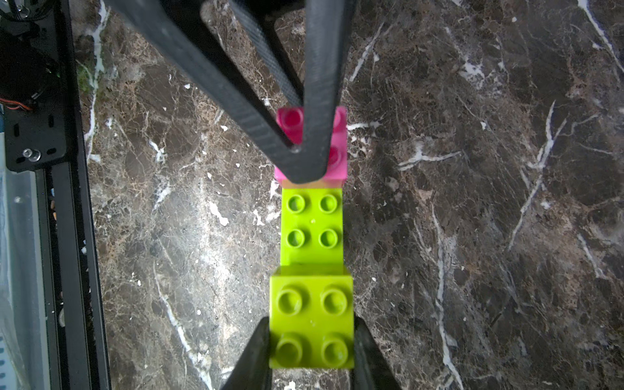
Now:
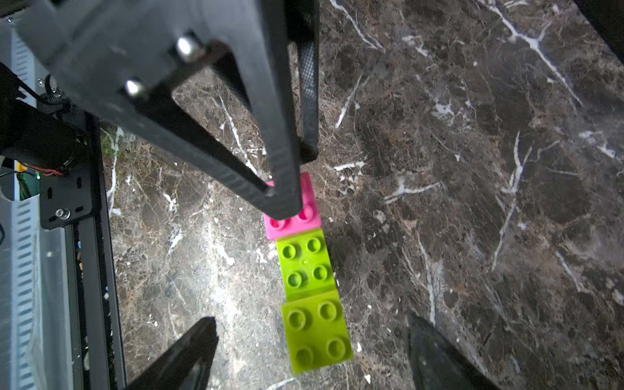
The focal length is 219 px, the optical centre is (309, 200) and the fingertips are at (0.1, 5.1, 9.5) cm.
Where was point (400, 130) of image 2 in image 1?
[423, 89]
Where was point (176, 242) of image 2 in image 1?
[164, 197]
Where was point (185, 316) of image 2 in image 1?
[171, 276]
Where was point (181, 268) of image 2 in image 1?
[168, 226]
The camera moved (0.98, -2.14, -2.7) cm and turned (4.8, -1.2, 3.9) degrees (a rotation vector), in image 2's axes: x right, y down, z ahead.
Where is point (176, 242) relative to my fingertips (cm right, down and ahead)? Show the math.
In image 1: (164, 197)
Lens distortion: small, but non-square pixels can throw off triangulation
Depth ≈ 27.4 cm
Right of the camera ≈ -16.6 cm
Down from the camera ≈ 4.9 cm
From the fingertips = (right, down, depth) − fingertips = (-16.6, 4.9, 27.4) − (0.1, 5.1, 9.5) = (-16.7, -0.2, 17.9) cm
If I closed now, would that point be between the fingertips? no
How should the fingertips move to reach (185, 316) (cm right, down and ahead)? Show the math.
In image 1: (171, 276)
Lens distortion: small, but non-square pixels can throw off triangulation
Depth ≈ 25.5 cm
Right of the camera ≈ -14.5 cm
Down from the camera ≈ 12.6 cm
From the fingertips = (right, down, depth) − fingertips = (-14.5, 12.6, 25.5) − (0.1, 5.1, 9.5) = (-14.6, 7.5, 16.0) cm
If I closed now, would that point be between the fingertips? no
